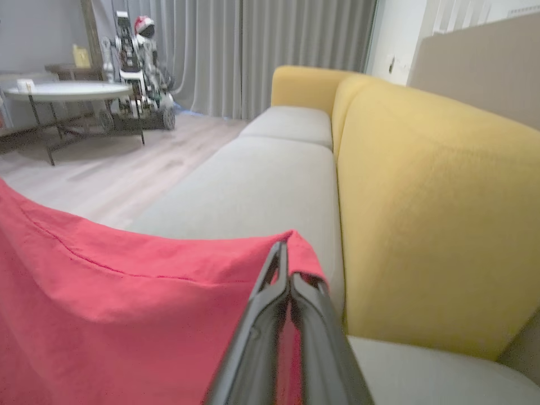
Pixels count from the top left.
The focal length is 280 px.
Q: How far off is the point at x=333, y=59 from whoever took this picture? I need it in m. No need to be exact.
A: The point at x=333, y=59 sits about 3.1 meters away.
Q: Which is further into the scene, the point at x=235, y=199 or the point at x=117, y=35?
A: Farther: the point at x=117, y=35
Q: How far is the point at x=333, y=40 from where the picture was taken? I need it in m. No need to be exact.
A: Depth: 3.0 meters.
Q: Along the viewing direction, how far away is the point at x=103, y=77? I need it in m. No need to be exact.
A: It's roughly 2.6 meters from the lens.
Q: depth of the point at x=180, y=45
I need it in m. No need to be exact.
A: 3.3 meters, roughly.
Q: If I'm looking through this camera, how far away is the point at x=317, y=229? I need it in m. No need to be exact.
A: About 0.7 meters.
